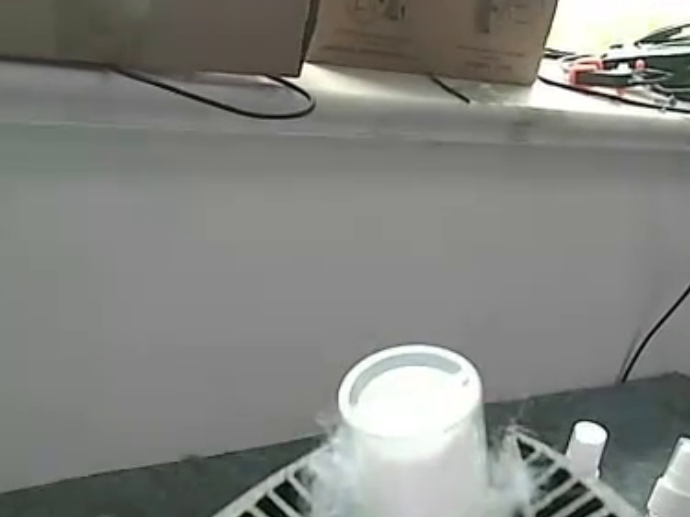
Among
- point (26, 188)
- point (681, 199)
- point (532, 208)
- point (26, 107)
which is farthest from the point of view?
point (681, 199)

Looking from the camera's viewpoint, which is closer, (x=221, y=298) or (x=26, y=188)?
(x=26, y=188)

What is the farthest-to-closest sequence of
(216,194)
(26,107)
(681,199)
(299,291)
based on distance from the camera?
(681,199), (299,291), (216,194), (26,107)

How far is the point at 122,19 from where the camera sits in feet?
1.376

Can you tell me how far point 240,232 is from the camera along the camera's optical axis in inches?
21.05

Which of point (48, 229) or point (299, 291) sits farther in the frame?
point (299, 291)

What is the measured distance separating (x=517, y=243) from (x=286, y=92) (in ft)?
0.824

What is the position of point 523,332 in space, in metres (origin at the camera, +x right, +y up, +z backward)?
(0.150, -0.061, -0.686)

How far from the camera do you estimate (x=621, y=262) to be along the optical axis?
701 millimetres

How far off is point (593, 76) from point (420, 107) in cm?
19.5

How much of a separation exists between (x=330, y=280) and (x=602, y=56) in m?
0.294

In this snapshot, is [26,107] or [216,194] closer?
[26,107]

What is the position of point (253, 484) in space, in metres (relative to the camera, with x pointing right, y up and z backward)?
(-0.064, -0.158, -0.575)

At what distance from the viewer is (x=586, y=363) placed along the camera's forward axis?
73.5cm

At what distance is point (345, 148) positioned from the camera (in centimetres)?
54.2

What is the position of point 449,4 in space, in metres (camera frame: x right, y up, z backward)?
(0.067, 0.161, -0.541)

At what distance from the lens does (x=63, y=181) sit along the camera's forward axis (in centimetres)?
47.8

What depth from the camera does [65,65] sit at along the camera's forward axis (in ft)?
1.406

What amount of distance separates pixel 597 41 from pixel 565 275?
28.8 cm

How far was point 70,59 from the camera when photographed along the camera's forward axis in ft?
1.392

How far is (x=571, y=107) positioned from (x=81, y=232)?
0.327 metres

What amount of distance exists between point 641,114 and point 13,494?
1.643 ft

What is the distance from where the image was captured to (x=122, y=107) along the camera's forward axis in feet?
1.456
